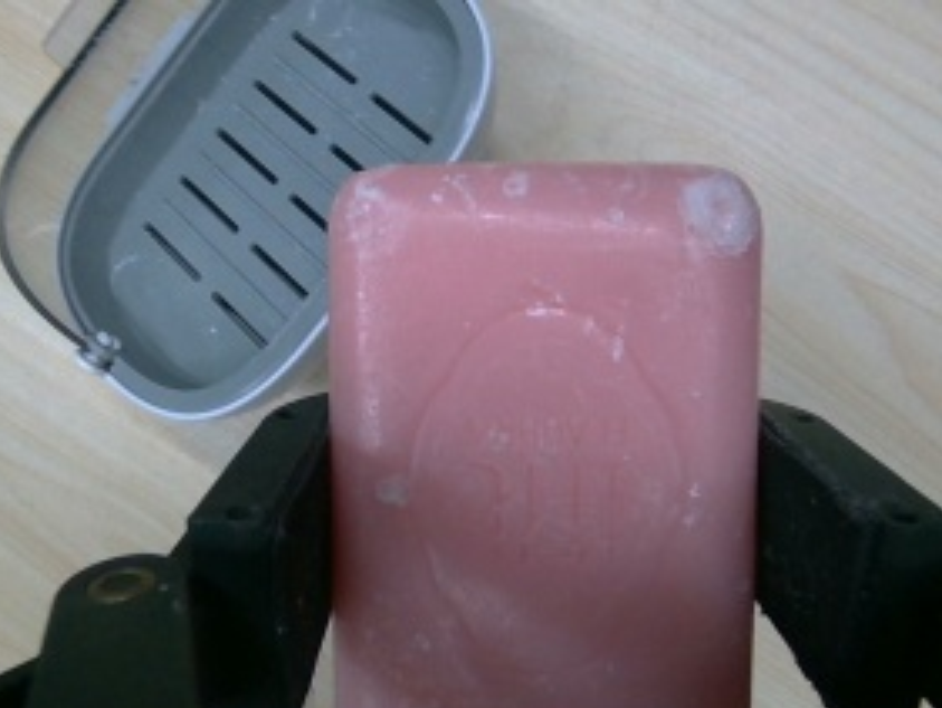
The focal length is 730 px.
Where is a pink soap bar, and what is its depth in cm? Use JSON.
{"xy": [541, 286], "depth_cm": 8.0}
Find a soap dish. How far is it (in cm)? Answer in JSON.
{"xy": [222, 105], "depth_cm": 20.1}
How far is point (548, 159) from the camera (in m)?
0.218
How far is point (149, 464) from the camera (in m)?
0.236
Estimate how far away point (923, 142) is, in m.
0.209
